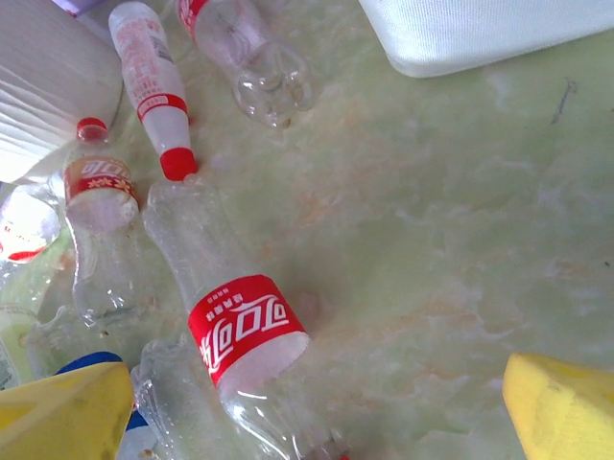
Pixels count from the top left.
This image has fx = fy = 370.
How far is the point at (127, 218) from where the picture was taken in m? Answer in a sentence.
Seen from the camera, the point at (127, 218) lies at a depth of 0.361 metres.
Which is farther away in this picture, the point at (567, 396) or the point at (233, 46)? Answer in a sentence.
In terms of distance to the camera, between the point at (567, 396) and the point at (233, 46) the larger belongs to the point at (233, 46).
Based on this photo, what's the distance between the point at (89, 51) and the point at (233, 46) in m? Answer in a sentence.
Measured point to point, the point at (89, 51) and the point at (233, 46) are 0.243 metres apart.
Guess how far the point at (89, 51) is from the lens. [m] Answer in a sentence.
The camera's distance to the point at (89, 51) comes out to 0.444 metres.
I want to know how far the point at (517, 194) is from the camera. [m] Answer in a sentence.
The photo places the point at (517, 194) at a depth of 0.208 metres.
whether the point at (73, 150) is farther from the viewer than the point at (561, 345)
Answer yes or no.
Yes
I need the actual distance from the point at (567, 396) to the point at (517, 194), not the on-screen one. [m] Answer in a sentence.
distance from the point at (567, 396) to the point at (517, 194) is roughly 0.162 metres
